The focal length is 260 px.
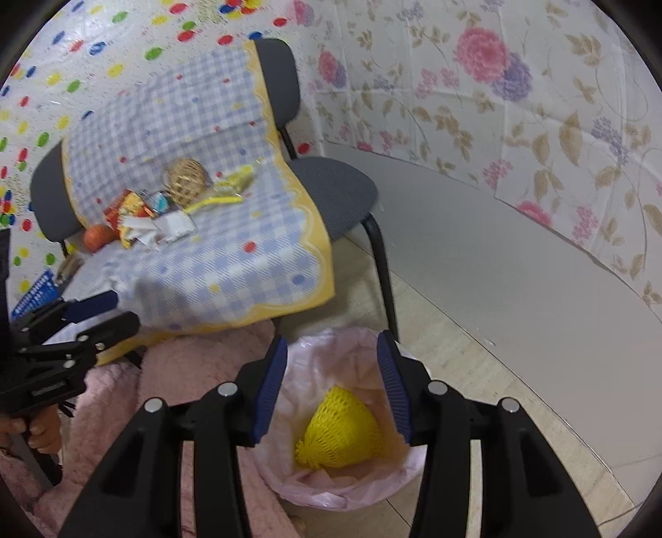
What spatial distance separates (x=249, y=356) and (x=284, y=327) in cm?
38.1

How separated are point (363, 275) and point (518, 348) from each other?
0.562m

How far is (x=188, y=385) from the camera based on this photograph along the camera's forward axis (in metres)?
0.252

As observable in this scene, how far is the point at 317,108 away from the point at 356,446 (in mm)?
969

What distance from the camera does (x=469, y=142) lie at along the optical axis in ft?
1.241

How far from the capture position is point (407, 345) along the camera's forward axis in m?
0.669

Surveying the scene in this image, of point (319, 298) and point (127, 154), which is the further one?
point (127, 154)

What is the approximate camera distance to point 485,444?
2.21 inches

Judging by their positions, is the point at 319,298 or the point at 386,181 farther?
the point at 386,181

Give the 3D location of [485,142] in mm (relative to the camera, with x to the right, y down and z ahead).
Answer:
(279, -246, 348)

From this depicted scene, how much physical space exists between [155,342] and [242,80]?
559mm

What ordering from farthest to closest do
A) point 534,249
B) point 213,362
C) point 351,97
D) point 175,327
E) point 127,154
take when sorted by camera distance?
point 351,97 → point 127,154 → point 534,249 → point 213,362 → point 175,327

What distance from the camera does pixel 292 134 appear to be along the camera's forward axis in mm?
797

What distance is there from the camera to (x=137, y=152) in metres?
0.412

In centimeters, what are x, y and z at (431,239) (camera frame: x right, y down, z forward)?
(26.2, -10.4, 62.0)

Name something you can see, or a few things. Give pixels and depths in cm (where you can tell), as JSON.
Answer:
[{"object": "pink-lined bin", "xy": [331, 492], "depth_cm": 23.0}, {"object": "yellow foam net", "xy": [340, 430]}]

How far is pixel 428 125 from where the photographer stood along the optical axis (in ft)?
1.439

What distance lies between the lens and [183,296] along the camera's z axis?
10.38 inches
